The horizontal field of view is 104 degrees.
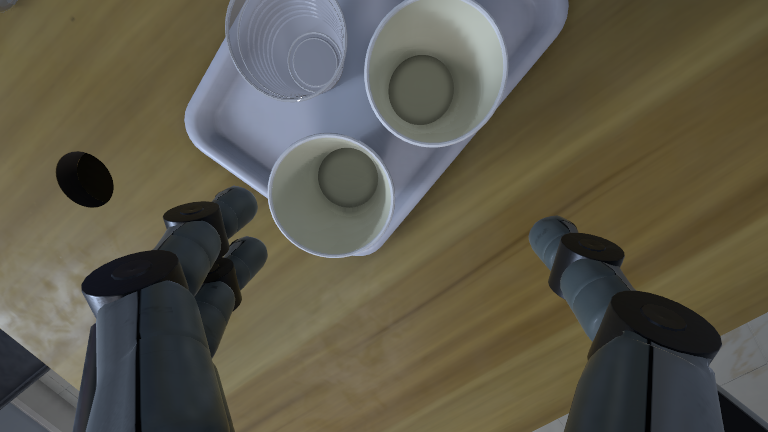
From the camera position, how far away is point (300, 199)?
0.753 ft

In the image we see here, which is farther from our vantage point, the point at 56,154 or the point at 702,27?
the point at 56,154

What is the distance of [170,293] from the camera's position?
0.207 feet

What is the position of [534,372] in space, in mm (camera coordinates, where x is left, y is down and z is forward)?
(-164, 171, 332)

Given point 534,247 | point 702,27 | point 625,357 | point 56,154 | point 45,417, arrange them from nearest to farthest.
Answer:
point 625,357 < point 534,247 < point 702,27 < point 56,154 < point 45,417

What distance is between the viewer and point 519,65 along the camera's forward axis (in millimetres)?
233

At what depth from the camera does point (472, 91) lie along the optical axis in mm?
209

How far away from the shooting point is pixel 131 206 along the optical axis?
28.7cm

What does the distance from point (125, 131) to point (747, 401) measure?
2.176m

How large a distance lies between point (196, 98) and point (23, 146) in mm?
178

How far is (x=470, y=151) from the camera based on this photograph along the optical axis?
26.8 cm

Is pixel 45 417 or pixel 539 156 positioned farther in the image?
pixel 45 417

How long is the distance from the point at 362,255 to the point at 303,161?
10.3cm

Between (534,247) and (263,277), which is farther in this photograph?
(263,277)

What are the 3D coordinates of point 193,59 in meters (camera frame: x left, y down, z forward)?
(0.157, -0.129, 0.251)

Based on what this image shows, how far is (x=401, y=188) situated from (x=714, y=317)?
34.7 centimetres

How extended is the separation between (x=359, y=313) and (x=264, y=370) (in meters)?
0.130

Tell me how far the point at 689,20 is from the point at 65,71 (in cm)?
50.6

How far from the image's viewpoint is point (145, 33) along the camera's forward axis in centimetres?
24.6

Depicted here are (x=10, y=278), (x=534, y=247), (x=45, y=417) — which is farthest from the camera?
(x=45, y=417)

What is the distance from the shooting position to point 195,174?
10.92 inches

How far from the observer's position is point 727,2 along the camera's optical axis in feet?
0.768

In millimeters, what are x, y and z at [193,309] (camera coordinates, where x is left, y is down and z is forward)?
(40, 20, 64)
